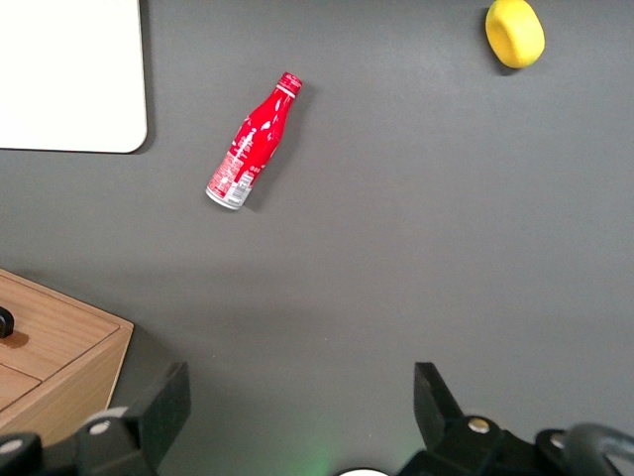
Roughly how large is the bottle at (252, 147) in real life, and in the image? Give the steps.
Actual span ≈ 18.4 cm
Edges: (220, 203), (294, 76)
Apparent span = √((294 - 220)² + (203 - 76)²) = 147 px
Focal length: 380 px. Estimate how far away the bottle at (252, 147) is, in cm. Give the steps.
Depth = focal length × actual span / apparent span = 380 × 18.4 / 147 = 47.6 cm
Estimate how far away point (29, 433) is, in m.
0.096
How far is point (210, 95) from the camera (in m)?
0.513
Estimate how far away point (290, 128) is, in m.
0.517
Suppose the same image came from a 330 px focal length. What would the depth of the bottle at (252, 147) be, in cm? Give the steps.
Depth = focal length × actual span / apparent span = 330 × 18.4 / 147 = 41.3 cm
